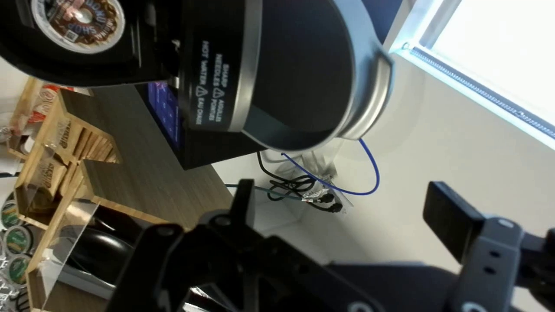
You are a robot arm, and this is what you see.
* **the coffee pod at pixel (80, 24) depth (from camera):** 8 inches
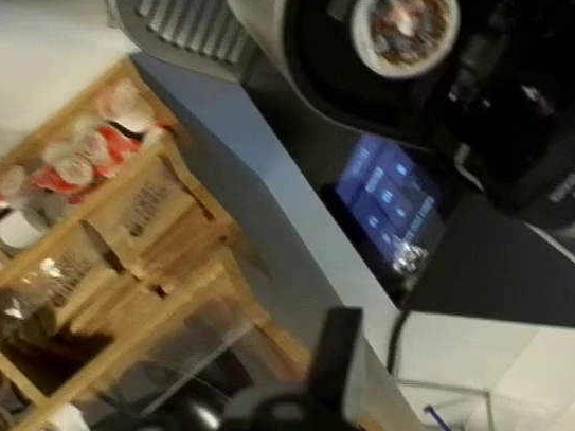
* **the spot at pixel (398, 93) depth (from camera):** 15 inches
